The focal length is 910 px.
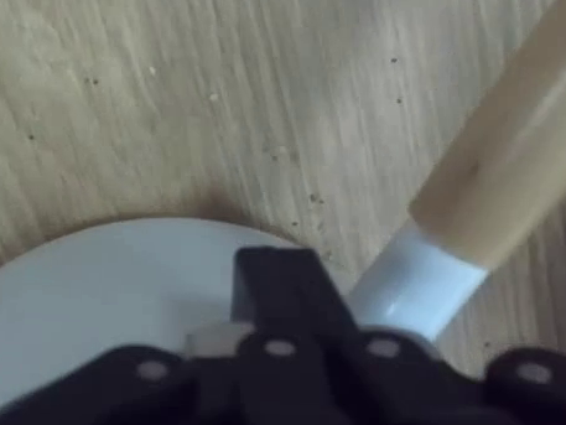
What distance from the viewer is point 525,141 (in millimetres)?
179

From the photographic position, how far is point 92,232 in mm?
245

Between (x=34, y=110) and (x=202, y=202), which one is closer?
(x=34, y=110)

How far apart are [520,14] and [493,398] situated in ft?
0.508

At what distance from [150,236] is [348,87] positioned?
0.219ft

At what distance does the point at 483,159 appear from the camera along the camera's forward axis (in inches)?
7.22

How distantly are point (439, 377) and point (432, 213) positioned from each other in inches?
2.70

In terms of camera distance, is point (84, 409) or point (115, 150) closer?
point (84, 409)

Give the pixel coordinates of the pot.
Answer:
(47, 320)

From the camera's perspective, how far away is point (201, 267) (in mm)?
233

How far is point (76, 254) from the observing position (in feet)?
0.777

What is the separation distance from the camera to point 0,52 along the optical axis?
22.5 cm

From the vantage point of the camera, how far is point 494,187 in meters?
0.183

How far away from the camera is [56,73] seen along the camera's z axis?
0.758ft

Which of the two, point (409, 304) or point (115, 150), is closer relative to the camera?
point (409, 304)

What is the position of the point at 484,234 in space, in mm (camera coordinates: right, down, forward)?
(38, 4, 187)

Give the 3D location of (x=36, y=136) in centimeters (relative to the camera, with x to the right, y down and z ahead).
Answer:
(-6.6, -2.0, 23.6)

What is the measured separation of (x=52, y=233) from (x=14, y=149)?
1.05 inches
